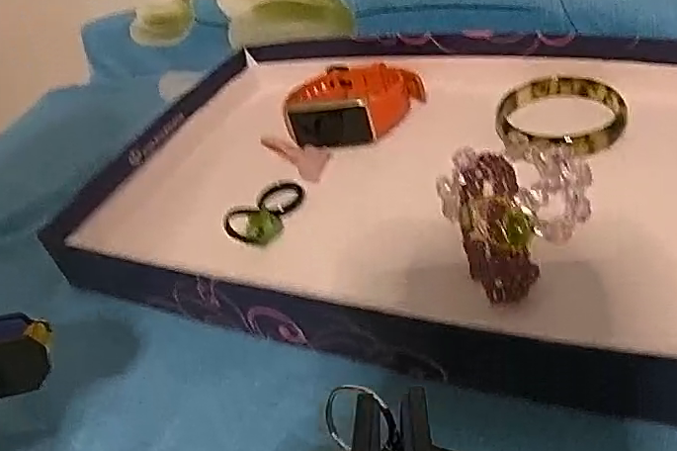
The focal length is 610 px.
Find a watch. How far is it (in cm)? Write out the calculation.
Location: (350, 106)
Endpoints: (283, 108), (411, 102)
Apparent span = √((411 − 283)² + (108 − 102)²) = 128 px
Physical span ≈ 6.3 cm
Depth = focal length × physical span ÷ apparent span = 610 × 6.3 ÷ 128 = 30.0 cm
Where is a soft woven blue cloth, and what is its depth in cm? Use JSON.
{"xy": [163, 432], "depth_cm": 19.4}
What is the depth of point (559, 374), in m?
0.156
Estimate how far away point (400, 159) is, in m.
0.274
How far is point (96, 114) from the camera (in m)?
0.426
